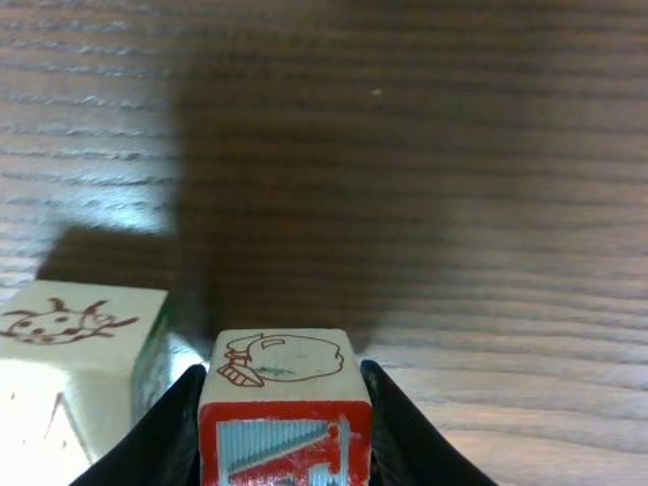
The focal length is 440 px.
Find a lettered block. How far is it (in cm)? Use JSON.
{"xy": [285, 400], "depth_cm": 7.1}
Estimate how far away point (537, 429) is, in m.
0.114
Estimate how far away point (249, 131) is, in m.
0.088
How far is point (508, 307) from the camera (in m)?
0.102
